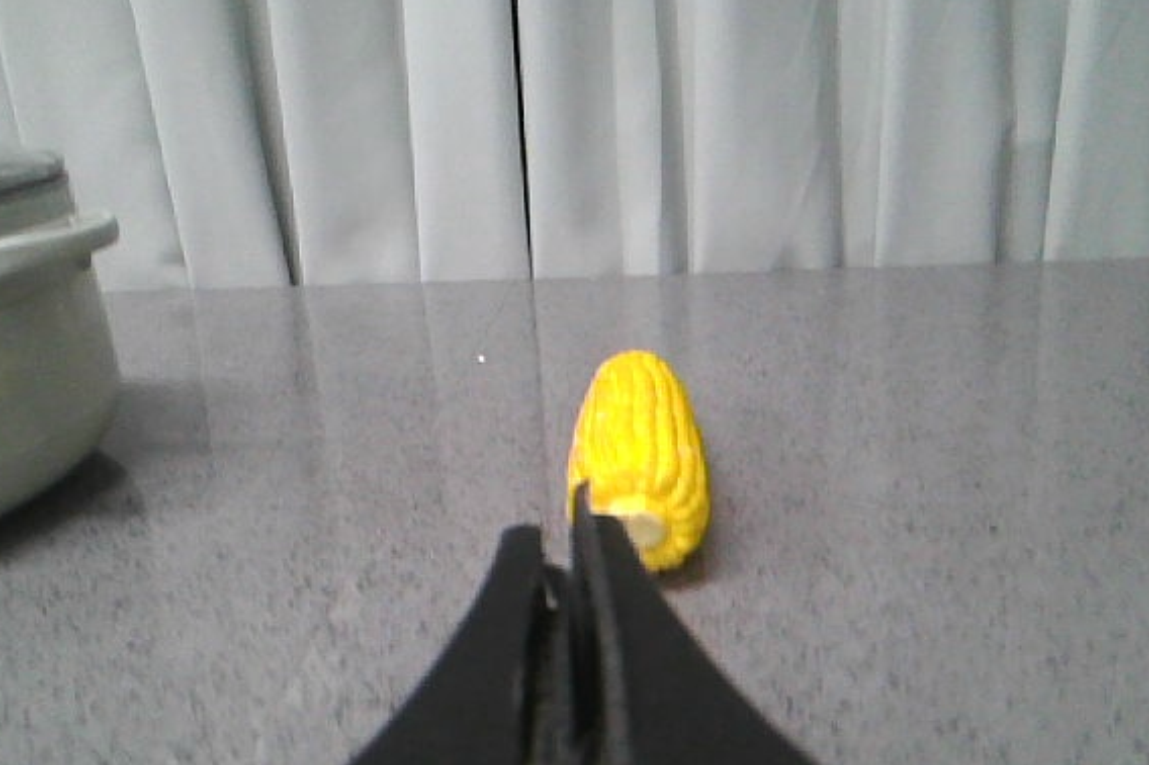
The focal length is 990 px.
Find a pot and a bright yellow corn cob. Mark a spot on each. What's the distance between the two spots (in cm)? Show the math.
Pot: pixel (11, 359), depth ≈ 39.7 cm
Bright yellow corn cob: pixel (640, 458), depth ≈ 35.0 cm
Gap across the image ≈ 24.7 cm
Depth gap = 39.7 - 35.0 = 4.7 cm
Straight-line distance = √(gap across the image² + depth gap²) = √(24.7² + 4.7²) = 25.1 cm
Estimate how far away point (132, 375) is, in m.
0.62
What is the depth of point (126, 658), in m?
0.33
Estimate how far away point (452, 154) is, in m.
0.77
